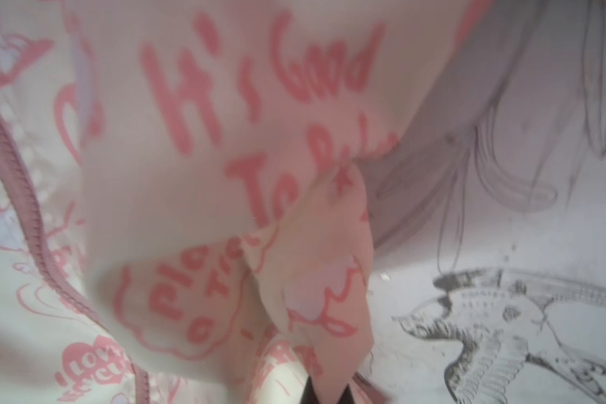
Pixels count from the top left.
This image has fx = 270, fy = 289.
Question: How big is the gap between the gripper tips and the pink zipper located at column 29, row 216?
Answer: 140 mm in a straight line.

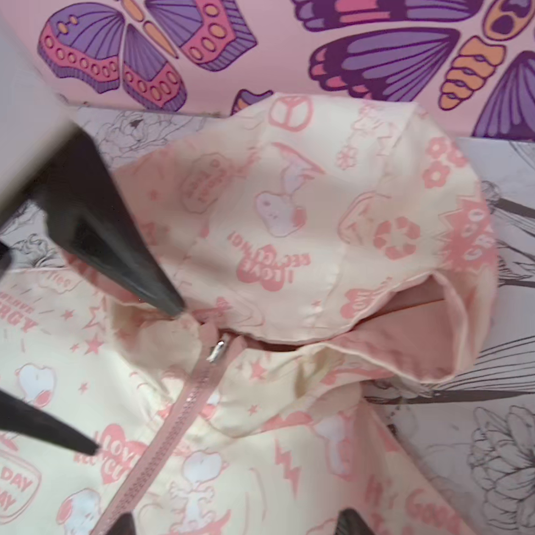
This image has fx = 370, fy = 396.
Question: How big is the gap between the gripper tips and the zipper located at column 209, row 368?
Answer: 145 mm in a straight line.

